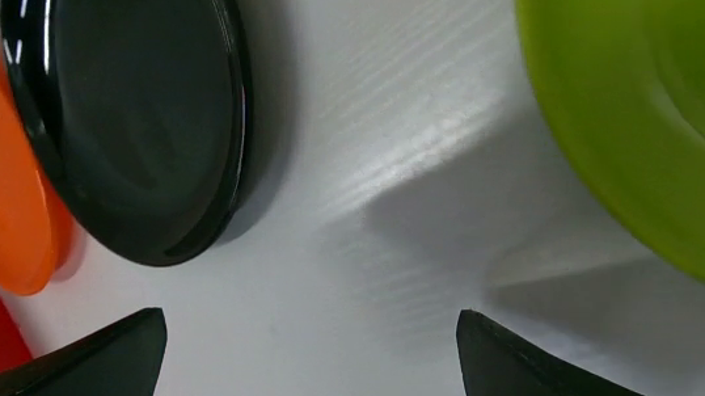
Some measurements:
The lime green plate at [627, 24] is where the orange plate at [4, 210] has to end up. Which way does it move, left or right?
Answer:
right
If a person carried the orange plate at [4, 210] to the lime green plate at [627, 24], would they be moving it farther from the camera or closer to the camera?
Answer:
closer
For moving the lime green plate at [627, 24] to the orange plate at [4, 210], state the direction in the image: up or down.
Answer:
down
